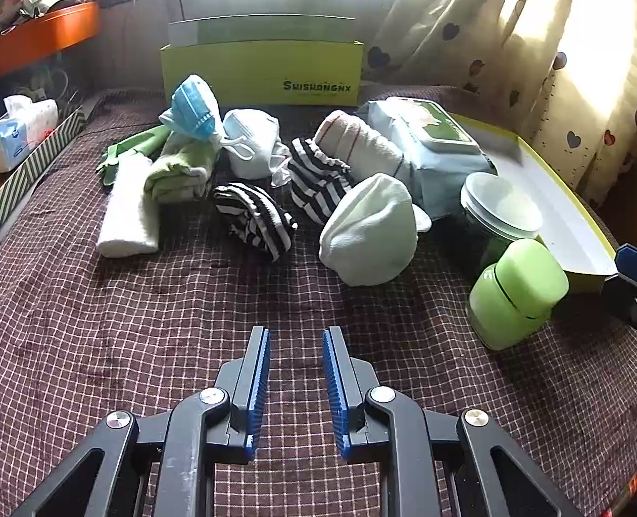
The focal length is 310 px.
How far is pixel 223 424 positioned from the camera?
0.07 metres

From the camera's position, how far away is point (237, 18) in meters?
0.29

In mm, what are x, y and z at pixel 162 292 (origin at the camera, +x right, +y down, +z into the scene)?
(-102, 23, 185)

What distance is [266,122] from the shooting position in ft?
0.84

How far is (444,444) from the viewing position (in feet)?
0.21

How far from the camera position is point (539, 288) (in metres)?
0.15

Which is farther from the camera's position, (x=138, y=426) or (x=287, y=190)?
(x=287, y=190)

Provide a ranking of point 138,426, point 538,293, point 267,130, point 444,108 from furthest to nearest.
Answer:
point 444,108
point 267,130
point 538,293
point 138,426

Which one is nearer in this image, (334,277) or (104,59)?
(334,277)

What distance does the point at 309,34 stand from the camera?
0.32 m

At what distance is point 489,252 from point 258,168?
0.610 feet

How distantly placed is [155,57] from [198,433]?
2.209 ft

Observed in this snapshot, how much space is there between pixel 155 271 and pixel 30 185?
0.27 metres

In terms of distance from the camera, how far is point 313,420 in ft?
0.47

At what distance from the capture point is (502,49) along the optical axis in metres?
0.49

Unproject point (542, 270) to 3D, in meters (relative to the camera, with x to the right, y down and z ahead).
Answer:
(0.139, 0.007, 0.155)

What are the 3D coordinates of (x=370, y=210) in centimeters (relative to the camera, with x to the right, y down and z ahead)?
(3.0, -2.7, 17.7)

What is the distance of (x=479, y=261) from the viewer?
0.694 feet

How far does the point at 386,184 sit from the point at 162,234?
166 millimetres

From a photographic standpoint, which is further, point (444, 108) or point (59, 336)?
point (444, 108)

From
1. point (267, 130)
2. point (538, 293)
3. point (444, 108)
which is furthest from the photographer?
point (444, 108)

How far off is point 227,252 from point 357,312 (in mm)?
97

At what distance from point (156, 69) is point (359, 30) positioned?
16.60 inches
